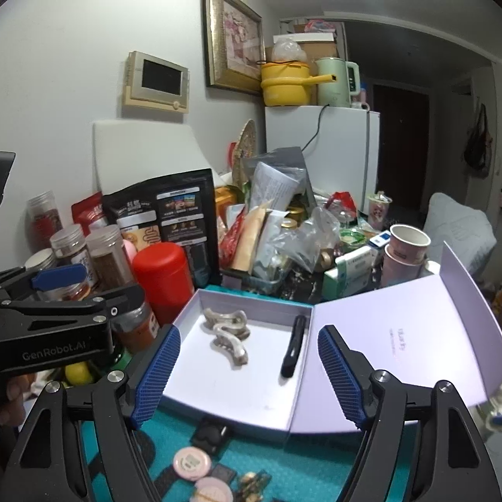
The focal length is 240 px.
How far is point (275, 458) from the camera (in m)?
0.231
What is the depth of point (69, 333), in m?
0.082
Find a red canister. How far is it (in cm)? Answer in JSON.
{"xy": [160, 267], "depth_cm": 37.4}
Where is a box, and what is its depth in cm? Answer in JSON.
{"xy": [428, 330], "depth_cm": 22.7}
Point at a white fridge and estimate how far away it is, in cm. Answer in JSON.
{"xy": [343, 155], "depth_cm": 89.3}
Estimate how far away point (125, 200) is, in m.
0.425
